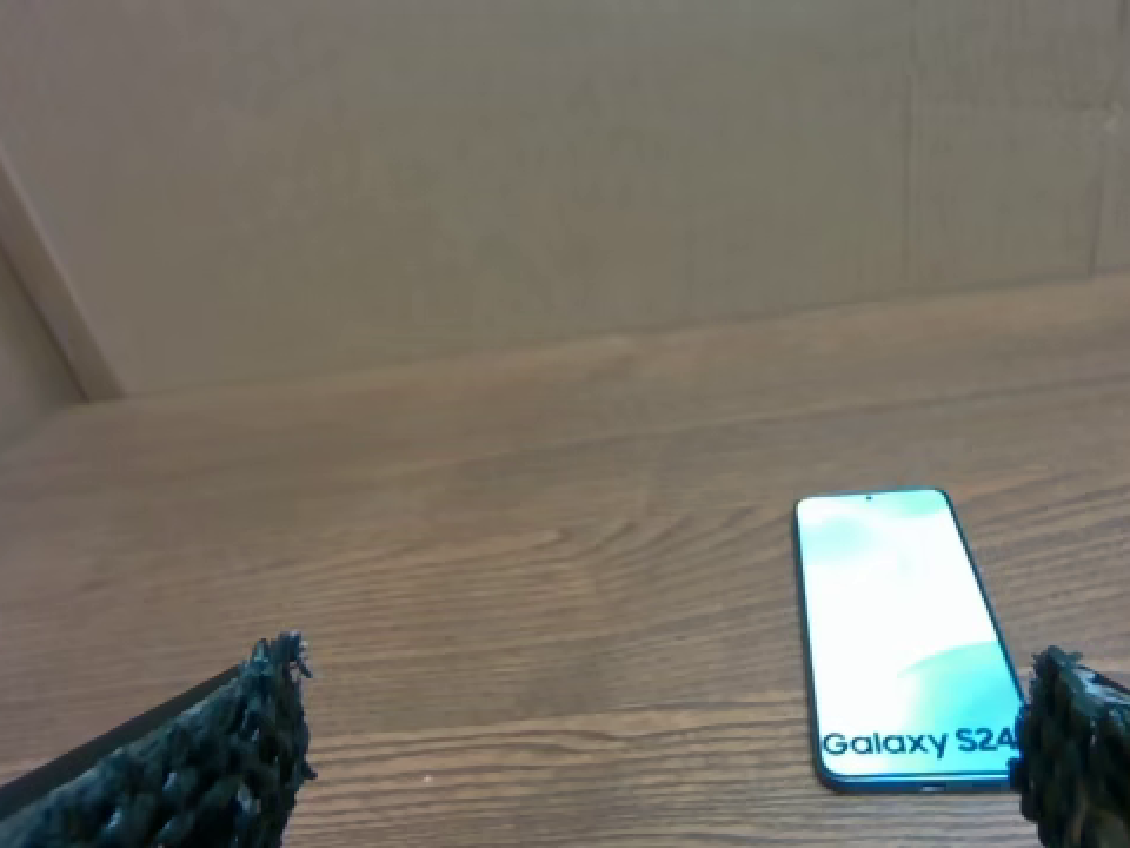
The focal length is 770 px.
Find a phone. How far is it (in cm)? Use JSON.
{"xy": [914, 691], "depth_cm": 27.9}
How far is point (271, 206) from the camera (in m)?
0.555
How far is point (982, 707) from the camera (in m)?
0.269
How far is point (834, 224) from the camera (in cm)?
57.2
